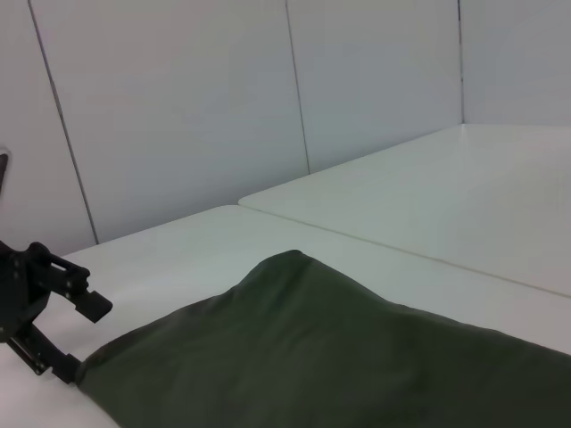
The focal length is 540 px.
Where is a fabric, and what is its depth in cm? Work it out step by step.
Pixel: (298, 348)
Edges: (117, 339), (517, 339)
Size in pixels = 517 - 117 = 400 px
Real size ≈ 31.2 cm
Depth = focal length * real size / size in pixels = 540 * 31.2 / 400 = 42.1 cm
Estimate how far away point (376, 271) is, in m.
0.532
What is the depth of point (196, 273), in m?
0.602
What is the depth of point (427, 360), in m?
0.378
